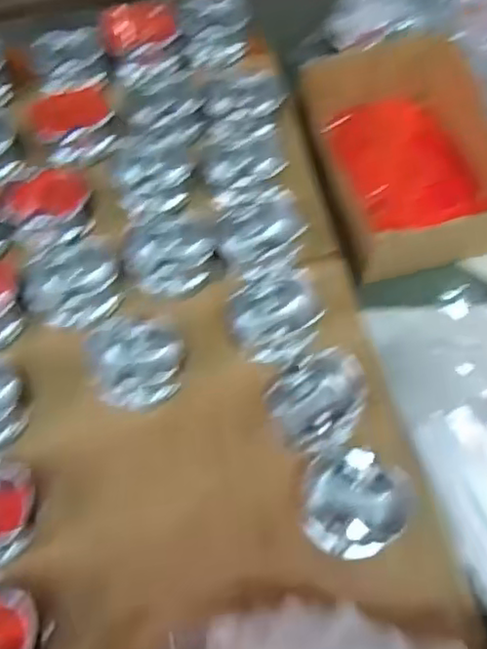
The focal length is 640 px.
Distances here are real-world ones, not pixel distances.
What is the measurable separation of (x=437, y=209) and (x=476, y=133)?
0.110m

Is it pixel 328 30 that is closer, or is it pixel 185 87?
pixel 185 87

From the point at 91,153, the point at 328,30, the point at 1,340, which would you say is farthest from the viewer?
the point at 328,30

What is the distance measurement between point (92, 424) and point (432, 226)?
311 mm

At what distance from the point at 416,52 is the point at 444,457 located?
38.6cm

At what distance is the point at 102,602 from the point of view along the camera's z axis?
0.432 m

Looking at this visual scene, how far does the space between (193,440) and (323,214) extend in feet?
0.745

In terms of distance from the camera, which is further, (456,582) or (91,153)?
(91,153)

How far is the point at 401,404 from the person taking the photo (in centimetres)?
53.5

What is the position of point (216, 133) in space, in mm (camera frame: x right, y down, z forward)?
(-24, -172, 564)

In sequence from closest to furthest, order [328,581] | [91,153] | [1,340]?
[328,581] → [1,340] → [91,153]

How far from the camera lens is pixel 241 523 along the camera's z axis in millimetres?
465

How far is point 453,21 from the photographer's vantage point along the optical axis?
66.9 cm

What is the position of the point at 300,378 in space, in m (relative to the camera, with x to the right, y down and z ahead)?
(0.040, 0.037, 0.457)

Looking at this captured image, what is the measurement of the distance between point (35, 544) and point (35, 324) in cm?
16.5

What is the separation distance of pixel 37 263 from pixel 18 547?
0.675 ft

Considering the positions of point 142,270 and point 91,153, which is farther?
point 91,153

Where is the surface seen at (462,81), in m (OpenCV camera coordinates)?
(0.212, -0.236, 0.604)

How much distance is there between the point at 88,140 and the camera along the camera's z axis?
550mm

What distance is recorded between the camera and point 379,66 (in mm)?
632

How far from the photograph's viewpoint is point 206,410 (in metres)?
0.488

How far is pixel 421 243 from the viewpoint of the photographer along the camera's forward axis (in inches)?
20.76

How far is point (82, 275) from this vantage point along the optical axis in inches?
20.69
